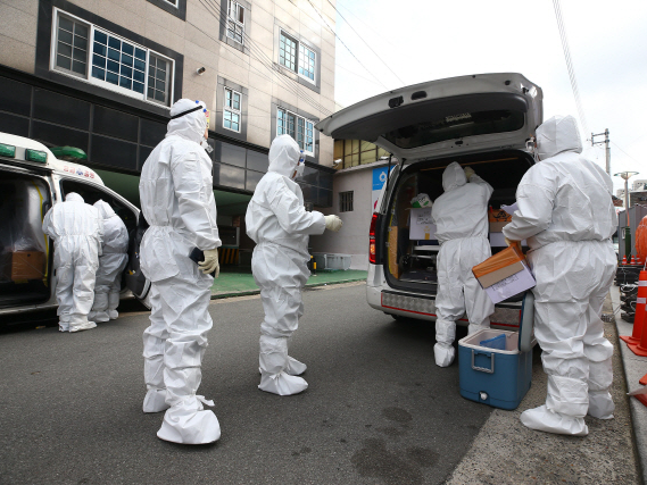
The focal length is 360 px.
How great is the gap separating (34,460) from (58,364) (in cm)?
171

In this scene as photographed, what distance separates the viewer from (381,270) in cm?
402

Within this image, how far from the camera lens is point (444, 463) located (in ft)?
5.78

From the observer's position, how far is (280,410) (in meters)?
2.32

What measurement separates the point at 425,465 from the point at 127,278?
15.5 ft

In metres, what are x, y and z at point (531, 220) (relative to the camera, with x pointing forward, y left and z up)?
(2.14, -1.25, 0.13)

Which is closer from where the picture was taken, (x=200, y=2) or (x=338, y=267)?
(x=200, y=2)

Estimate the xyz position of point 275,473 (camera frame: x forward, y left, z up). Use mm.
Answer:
(1679, 220, -1070)

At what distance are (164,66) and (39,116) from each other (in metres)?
3.67

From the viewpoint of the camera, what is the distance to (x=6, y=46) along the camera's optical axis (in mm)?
7647

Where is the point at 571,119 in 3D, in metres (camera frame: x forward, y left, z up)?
(2.34, -1.63, 0.81)

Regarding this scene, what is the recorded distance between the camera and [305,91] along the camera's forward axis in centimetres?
1448

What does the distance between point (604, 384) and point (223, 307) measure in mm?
5180

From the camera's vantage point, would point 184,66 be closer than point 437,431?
No

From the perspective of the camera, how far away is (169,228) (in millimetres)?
2153

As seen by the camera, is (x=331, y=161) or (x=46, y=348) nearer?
(x=46, y=348)

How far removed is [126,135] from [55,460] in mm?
9247

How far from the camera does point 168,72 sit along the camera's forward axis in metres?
10.4

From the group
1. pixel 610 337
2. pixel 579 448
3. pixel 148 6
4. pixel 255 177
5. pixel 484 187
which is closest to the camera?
pixel 579 448

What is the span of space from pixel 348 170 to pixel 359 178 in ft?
2.01

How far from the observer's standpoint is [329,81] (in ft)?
51.2

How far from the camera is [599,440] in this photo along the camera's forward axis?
1983 mm

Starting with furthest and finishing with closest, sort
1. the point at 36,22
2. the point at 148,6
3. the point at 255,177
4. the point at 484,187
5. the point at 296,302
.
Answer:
the point at 255,177, the point at 148,6, the point at 36,22, the point at 484,187, the point at 296,302
